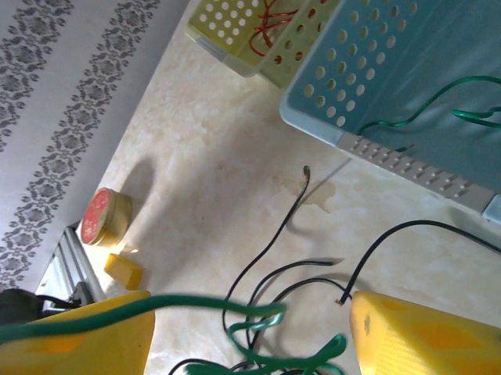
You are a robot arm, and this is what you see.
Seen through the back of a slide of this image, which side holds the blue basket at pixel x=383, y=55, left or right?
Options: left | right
left
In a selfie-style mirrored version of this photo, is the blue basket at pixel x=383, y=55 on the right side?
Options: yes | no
no
